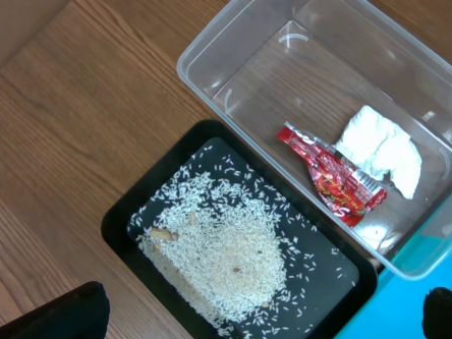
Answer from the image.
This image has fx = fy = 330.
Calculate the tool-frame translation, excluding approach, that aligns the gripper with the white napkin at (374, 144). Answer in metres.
It's 0.119 meters to the right and 0.050 meters down in the gripper's frame.
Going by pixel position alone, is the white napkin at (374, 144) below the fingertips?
No.
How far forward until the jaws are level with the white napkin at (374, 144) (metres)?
Roughly 0.284 meters ahead of the tips.
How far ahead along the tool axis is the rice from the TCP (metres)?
Roughly 0.243 meters ahead of the tips.
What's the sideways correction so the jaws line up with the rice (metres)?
Maybe 0.057 meters to the left.
